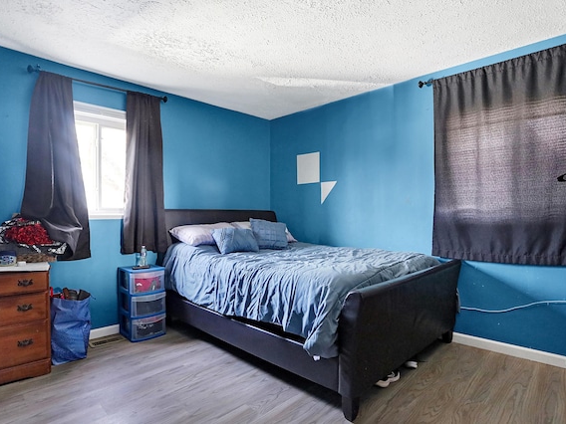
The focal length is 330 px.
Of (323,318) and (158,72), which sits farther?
(158,72)

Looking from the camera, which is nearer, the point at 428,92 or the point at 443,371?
the point at 443,371

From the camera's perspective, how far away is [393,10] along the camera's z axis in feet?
7.00

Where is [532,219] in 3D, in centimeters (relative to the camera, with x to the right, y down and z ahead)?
(190, 6, 255)

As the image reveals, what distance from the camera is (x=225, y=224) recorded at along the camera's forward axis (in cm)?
374

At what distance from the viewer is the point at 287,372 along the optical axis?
2.40 meters

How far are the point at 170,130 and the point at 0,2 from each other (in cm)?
171

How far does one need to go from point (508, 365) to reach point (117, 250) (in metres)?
3.45

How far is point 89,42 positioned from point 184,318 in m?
2.43

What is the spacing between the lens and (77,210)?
289 cm

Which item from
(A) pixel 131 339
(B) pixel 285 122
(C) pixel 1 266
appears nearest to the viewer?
(C) pixel 1 266

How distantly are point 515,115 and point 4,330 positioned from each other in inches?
157

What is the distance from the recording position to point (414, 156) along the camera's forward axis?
3237 millimetres

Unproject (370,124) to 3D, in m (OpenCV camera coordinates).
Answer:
(0.93, -0.93, 3.58)

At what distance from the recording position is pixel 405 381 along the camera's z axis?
2.26 m

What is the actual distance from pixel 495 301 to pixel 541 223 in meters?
0.72

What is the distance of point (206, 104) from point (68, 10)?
191cm

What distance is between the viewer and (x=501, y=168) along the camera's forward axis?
2.68m

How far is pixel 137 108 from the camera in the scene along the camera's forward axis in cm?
332

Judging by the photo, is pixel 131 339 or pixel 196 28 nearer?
pixel 196 28

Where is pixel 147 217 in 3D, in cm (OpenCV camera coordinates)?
(-136, 5, 335)

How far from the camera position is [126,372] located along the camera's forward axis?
2.39 meters

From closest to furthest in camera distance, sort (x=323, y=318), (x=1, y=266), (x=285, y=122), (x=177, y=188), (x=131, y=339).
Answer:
(x=323, y=318) → (x=1, y=266) → (x=131, y=339) → (x=177, y=188) → (x=285, y=122)
